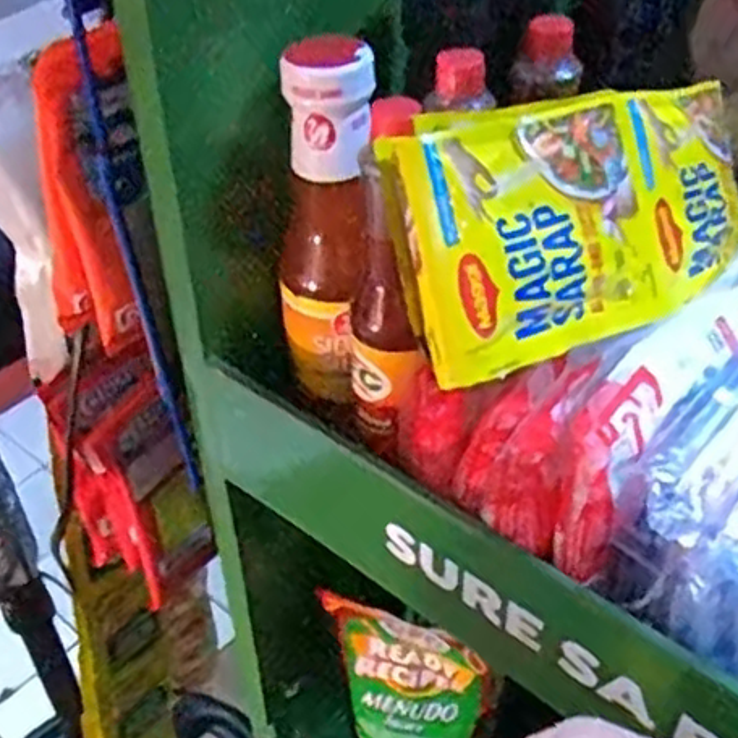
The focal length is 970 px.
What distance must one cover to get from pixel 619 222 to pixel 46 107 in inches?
7.40

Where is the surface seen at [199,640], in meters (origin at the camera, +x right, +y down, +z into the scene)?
(-0.133, 0.213, 0.748)

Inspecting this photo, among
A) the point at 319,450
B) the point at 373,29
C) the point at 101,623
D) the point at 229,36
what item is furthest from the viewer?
the point at 101,623

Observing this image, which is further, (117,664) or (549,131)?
(117,664)

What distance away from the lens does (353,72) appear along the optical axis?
0.316 metres

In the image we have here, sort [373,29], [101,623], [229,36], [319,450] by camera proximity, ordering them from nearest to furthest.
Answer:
[229,36] < [373,29] < [319,450] < [101,623]

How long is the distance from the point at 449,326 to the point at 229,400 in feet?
0.520

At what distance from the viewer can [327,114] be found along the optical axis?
32.1 centimetres

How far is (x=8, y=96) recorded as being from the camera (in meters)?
0.357

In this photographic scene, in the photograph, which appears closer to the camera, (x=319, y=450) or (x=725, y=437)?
(x=725, y=437)

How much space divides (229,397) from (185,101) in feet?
0.426

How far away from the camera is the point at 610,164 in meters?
0.293

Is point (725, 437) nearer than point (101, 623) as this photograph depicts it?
Yes

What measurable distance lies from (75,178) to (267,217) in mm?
72

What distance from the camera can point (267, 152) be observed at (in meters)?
0.355

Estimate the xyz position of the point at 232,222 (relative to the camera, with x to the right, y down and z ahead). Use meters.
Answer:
(-0.051, -0.055, 0.362)

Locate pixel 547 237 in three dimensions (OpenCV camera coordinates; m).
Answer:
(0.051, -0.037, 0.279)

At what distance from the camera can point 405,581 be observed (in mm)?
451

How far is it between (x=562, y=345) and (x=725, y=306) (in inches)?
2.60

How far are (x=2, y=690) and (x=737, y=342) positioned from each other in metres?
1.522

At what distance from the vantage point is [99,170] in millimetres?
349

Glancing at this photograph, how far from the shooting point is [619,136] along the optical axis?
11.70 inches

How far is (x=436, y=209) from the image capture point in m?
0.265
